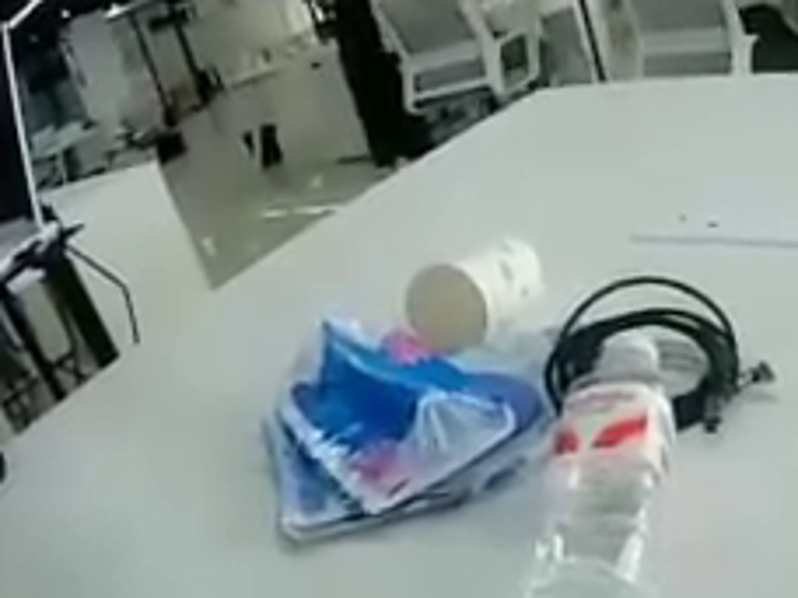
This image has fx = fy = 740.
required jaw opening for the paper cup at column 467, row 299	5.5 centimeters.
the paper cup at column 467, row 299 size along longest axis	9.8 centimeters.
